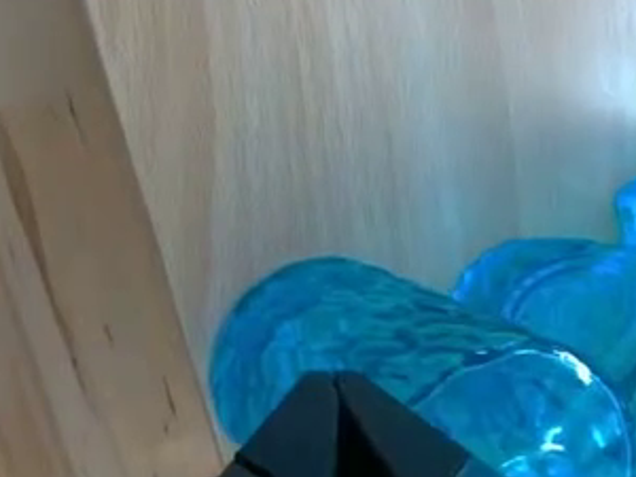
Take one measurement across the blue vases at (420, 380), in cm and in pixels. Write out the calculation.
Physical size ≈ 9.8 cm
Opposite edges: (218, 333), (627, 428)
Size in pixels = √((627 − 218)² + (428 − 333)²) = 420 px
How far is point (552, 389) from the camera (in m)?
0.120
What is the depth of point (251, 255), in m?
0.184
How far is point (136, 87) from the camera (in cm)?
16.5
